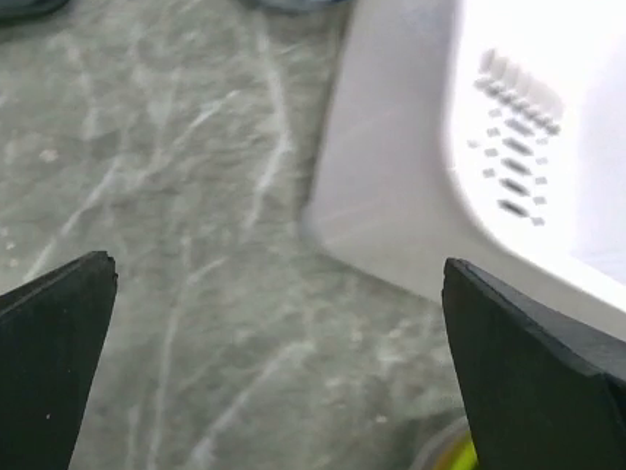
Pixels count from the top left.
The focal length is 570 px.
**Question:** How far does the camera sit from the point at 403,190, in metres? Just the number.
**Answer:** 0.267

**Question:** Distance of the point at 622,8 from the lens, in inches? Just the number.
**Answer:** 19.4

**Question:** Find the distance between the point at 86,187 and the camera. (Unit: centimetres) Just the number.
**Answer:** 30.4

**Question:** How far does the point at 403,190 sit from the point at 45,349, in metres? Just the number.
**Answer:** 0.188

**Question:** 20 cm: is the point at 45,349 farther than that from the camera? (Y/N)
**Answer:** N.

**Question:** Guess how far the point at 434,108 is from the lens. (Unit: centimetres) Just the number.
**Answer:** 24.8

